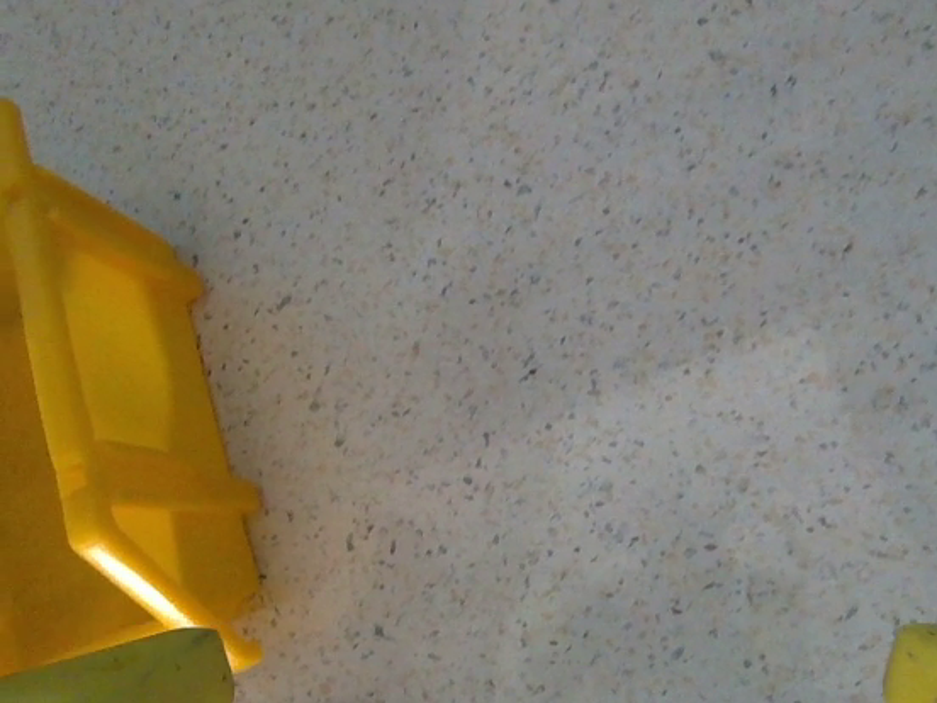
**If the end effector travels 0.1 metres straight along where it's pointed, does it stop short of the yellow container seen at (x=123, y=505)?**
no

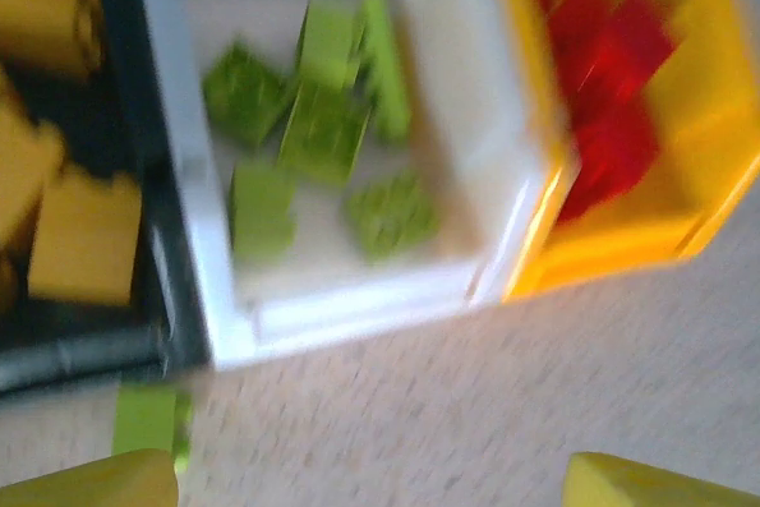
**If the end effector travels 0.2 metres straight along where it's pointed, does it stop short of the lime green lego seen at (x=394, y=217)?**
no

